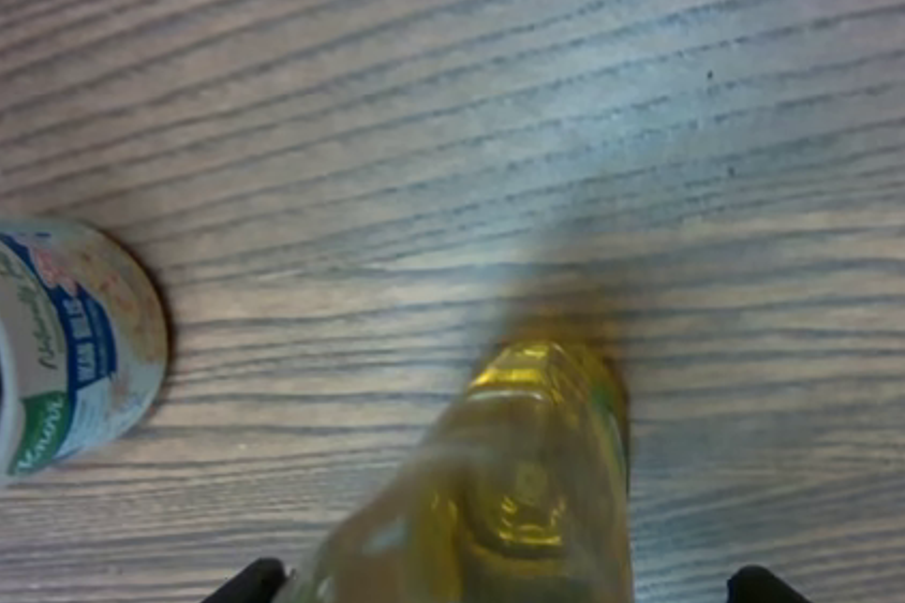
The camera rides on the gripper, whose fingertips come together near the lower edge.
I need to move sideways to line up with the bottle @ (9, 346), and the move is 4.2 in left.
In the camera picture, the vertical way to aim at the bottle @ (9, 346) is up.
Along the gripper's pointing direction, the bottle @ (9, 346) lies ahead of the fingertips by 2.2 in.
